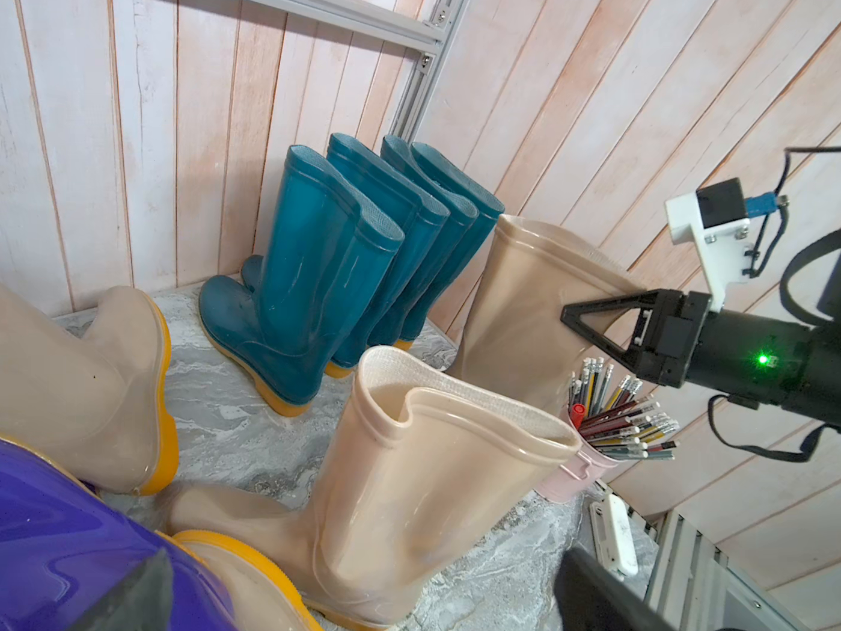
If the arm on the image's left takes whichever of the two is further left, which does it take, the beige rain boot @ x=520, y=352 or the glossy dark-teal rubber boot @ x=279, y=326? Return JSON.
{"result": "the glossy dark-teal rubber boot"}
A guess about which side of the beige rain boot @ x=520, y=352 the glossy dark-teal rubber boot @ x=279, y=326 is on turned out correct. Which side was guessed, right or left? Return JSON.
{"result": "left"}
